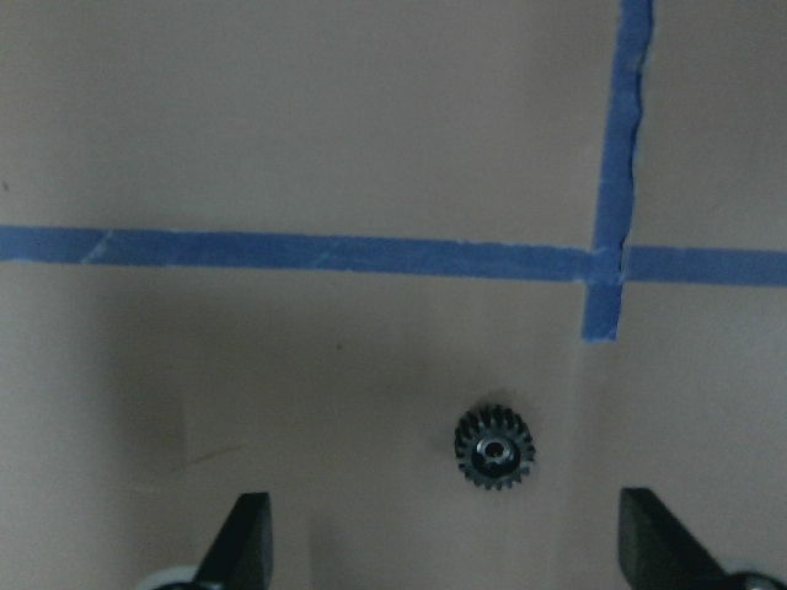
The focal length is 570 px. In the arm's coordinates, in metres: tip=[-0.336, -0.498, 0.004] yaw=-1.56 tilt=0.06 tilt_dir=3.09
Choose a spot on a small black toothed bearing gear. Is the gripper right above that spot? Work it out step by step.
Small black toothed bearing gear: pixel (496, 451)
Where the gripper would land: (438, 483)
Error right in the picture: about 0.016 m
Error up in the picture: about 0.013 m
Picture right, in the arm's axes = (cos(yaw), sin(yaw)) = (cos(-1.56), sin(-1.56)) = (0.011, -1.000)
Picture up, in the arm's axes = (-sin(yaw), cos(yaw)) = (1.000, 0.011)
Move = error right * picture right + error up * picture up = 0.016 * (0.011, -1.000) + 0.013 * (1.000, 0.011) = (0.013, -0.016) m
New position = tip + move = (-0.336, -0.498) + (0.013, -0.016) = (-0.323, -0.514) m
Distance to move = sqrt(0.013^2 + (-0.016)^2) = 0.021 m
Lined up (within 0.02 m)? 0.021 >= 0.02, so no
